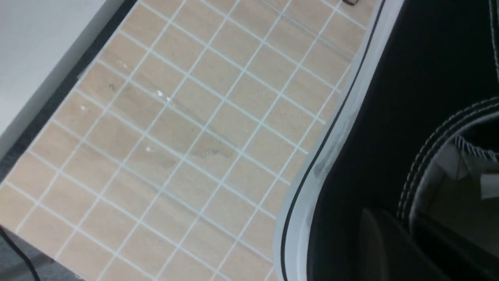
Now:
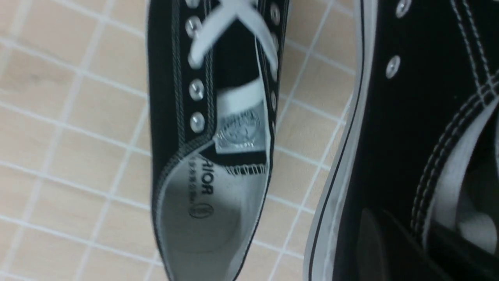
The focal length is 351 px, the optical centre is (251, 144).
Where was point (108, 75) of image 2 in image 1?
[256, 158]
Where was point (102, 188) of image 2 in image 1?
[234, 232]
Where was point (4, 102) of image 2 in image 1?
[191, 164]
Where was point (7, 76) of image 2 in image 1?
[198, 148]
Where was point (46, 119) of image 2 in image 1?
[213, 179]
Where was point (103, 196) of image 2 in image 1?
[233, 238]
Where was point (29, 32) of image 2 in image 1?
[217, 125]
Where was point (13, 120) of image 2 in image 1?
[193, 175]
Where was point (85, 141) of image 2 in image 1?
[232, 197]
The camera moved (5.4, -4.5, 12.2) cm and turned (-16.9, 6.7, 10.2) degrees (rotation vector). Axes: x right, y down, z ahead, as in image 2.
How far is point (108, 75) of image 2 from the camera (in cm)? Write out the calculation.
Match in image 1: (256, 158)
Lens distortion: small
With the camera's turn undone = (256, 158) rotated by (16.9, -6.7, -10.2) degrees = (207, 55)
Disparity in x = 207 - 108 = 99 px
Pixels from centre = 207 - 251 = -44 px
Depth = (focal length * move right - pixels from centre * move ahead) / disparity = (351 * 5.4 - (-44) * 12.2) / 99 = (1895.4 - (-536.8)) / 99 = 2432.2 / 99 = 24.6 cm
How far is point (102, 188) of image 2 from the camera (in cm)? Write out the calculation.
Match in image 1: (234, 232)
Lens distortion: small
With the camera's turn undone = (234, 232) rotated by (16.9, -6.7, -10.2) degrees = (200, 133)
Disparity in x = 200 - 102 = 98 px
Pixels from centre = 200 - 251 = -51 px
Depth = (focal length * move right - pixels from centre * move ahead) / disparity = (351 * 5.4 - (-51) * 12.2) / 98 = (1895.4 - (-622.2)) / 98 = 2517.6 / 98 = 25.7 cm
